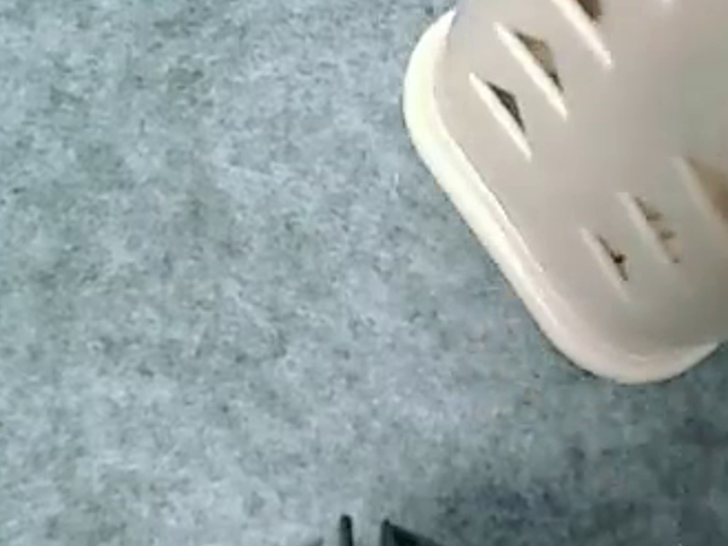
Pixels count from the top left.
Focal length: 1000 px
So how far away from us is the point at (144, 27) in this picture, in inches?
about 8 in
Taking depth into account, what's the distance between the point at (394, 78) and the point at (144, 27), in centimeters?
about 5 cm
